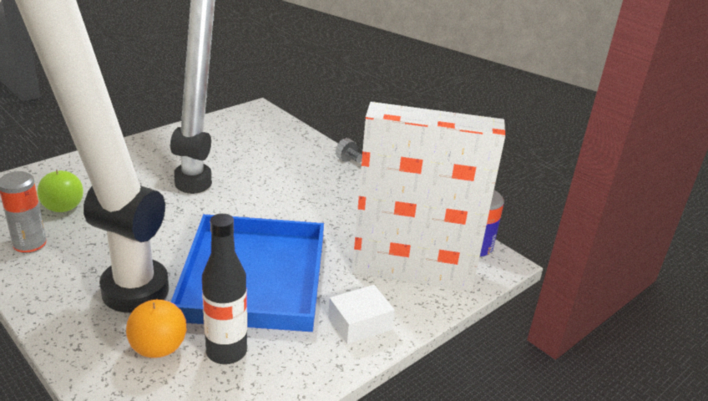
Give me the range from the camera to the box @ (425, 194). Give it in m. 1.09 metres
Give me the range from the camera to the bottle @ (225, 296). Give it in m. 0.94 metres
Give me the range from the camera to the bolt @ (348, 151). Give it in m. 1.50 metres
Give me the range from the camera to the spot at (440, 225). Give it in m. 1.12 metres
